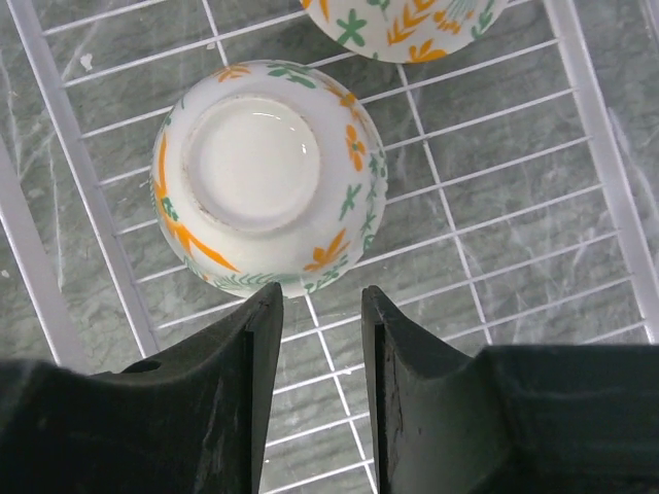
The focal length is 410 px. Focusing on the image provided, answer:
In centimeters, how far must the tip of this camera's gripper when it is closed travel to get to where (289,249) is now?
2.7

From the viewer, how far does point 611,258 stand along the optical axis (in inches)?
10.26

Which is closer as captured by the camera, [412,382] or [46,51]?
[412,382]

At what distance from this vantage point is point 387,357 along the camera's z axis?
88mm

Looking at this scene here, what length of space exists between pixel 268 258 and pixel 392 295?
0.116m

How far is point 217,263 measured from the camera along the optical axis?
169 mm

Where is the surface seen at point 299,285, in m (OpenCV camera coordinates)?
(-0.017, 0.019, 0.183)

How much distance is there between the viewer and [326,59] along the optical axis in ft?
0.811

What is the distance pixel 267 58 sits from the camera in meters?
0.249

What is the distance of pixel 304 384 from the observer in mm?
258

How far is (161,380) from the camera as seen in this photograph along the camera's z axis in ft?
0.206

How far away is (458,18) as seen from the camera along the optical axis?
0.611 ft

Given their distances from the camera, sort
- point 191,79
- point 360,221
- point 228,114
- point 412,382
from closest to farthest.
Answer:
1. point 412,382
2. point 228,114
3. point 360,221
4. point 191,79

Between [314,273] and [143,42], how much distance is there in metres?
0.187

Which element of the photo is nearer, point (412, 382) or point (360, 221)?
point (412, 382)

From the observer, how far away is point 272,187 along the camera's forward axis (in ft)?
0.512

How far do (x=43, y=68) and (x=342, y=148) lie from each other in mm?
154

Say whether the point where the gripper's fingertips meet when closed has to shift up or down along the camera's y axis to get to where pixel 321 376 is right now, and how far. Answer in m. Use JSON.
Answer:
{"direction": "down", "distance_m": 0.068}

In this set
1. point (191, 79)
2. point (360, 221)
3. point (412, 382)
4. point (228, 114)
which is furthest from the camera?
point (191, 79)

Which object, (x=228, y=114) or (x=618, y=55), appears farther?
(x=618, y=55)

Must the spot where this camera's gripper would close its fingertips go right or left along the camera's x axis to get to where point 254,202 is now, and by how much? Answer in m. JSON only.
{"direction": "left", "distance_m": 0.029}

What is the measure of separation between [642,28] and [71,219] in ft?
1.234

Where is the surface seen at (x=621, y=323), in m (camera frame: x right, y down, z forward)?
(0.187, 0.052, 0.264)

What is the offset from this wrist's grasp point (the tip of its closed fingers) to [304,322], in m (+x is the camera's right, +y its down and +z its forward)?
(-0.018, 0.033, 0.108)

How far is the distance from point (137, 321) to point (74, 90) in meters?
0.148

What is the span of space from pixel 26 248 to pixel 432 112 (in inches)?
8.71

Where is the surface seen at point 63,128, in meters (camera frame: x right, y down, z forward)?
(-0.133, -0.056, 0.194)
